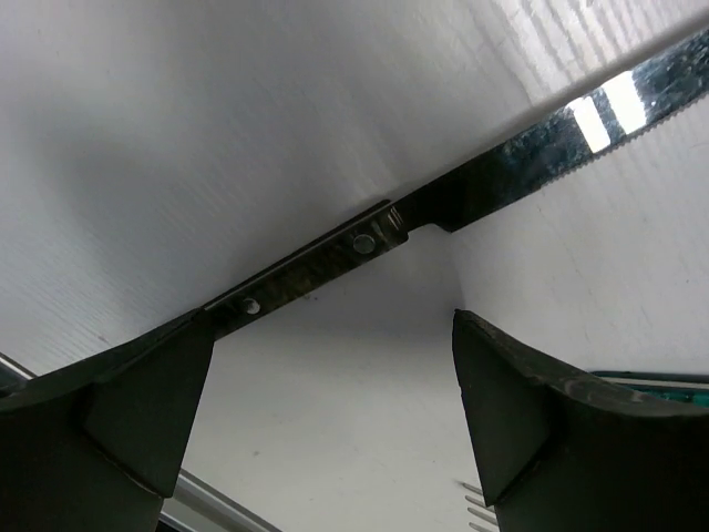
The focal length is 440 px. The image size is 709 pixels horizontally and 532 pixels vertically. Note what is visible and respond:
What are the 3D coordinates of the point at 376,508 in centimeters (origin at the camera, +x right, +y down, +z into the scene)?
(1.6, 13.0, 23.6)

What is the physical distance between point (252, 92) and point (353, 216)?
45 millimetres

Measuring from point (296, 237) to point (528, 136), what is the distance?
73 millimetres

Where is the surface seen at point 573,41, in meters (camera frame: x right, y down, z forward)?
(0.053, -0.054, 0.101)

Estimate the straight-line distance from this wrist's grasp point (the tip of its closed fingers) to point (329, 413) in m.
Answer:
0.063

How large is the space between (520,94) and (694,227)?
68mm

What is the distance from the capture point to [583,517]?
0.070m

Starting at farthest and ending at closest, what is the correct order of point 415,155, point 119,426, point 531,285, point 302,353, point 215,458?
point 215,458 > point 302,353 > point 531,285 > point 415,155 > point 119,426

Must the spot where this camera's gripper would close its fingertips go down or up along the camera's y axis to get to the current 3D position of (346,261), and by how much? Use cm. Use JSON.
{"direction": "up", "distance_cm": 2.0}

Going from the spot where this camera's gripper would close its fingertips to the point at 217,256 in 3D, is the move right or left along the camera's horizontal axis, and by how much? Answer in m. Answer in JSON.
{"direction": "left", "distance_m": 0.038}

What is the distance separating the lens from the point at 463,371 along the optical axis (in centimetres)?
13.4

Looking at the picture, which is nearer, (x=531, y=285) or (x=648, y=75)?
(x=648, y=75)

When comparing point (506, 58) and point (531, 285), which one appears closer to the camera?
point (506, 58)

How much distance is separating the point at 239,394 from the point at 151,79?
129 mm

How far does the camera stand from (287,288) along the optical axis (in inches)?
5.71

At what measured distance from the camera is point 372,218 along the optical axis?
0.128 metres

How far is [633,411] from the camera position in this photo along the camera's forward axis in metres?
0.060

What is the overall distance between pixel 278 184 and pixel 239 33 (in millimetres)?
41

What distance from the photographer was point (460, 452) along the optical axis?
199 mm

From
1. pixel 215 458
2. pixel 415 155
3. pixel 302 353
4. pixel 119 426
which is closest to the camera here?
pixel 119 426

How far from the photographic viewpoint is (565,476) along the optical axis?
2.79 inches

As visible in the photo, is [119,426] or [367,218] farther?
[367,218]

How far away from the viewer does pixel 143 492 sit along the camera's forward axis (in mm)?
100

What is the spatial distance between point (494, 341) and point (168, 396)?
0.085 m

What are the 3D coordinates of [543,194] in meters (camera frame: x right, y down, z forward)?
(0.056, -0.022, 0.124)

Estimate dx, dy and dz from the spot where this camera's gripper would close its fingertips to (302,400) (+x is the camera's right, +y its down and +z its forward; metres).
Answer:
(-0.013, 0.040, 0.039)

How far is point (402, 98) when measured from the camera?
0.369 feet
